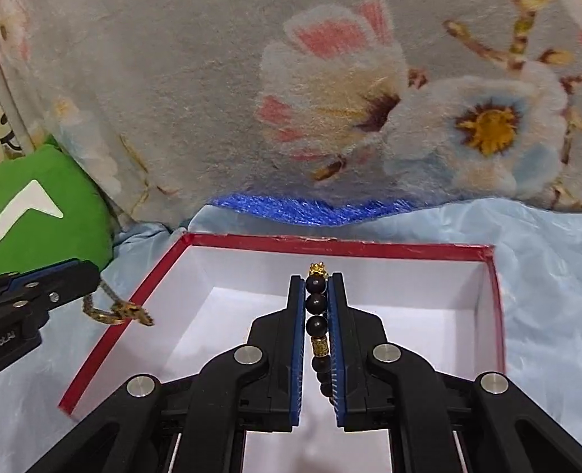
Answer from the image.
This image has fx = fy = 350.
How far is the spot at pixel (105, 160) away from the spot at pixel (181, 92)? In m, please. Close to 0.212m.
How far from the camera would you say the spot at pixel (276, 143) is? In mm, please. I'd estimate 408mm.
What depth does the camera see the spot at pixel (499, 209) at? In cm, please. I'd estimate 34.6cm.
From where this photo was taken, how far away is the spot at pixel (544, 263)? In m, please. 0.286m or so.
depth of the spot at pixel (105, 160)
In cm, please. The camera is 50.0cm from the spot at pixel (105, 160).
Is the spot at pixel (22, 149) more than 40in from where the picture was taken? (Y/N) N.
